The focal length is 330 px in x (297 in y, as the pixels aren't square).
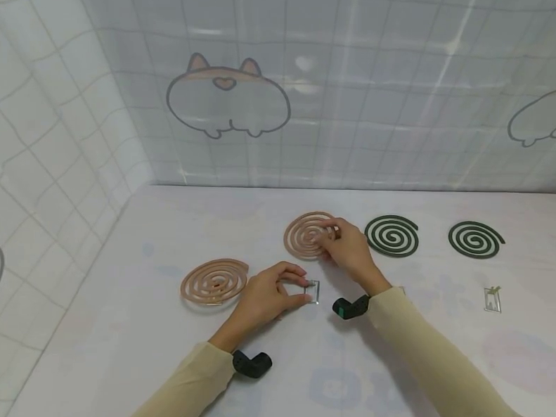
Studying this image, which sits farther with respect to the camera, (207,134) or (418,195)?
(418,195)

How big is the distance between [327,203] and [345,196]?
4.7 cm

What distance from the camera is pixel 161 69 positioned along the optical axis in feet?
1.768

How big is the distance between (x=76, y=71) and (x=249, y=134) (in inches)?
10.62

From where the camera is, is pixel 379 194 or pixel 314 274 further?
pixel 379 194

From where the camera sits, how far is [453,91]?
50.7 centimetres

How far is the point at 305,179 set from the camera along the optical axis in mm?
724

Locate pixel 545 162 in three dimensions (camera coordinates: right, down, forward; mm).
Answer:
(565, -108, 620)

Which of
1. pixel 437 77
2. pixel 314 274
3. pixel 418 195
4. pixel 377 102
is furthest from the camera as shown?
pixel 418 195

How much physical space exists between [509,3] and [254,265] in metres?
0.593

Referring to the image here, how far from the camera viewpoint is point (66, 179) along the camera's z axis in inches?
20.98

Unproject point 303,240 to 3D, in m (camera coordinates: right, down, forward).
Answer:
(0.052, 0.070, 0.645)

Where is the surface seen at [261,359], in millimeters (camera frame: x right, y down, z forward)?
(-22, 241, 480)

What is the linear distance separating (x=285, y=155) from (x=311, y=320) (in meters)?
0.352

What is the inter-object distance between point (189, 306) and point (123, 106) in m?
0.399

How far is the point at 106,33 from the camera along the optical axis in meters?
0.508

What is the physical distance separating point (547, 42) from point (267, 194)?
57.7cm

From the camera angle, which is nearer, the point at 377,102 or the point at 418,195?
the point at 377,102

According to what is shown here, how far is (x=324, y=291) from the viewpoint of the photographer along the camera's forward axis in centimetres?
57.4

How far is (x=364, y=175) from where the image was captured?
27.43 inches

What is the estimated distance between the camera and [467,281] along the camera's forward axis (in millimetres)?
556

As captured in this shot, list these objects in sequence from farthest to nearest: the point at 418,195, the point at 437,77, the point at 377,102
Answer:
the point at 418,195 → the point at 377,102 → the point at 437,77

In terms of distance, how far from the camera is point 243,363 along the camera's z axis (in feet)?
1.545
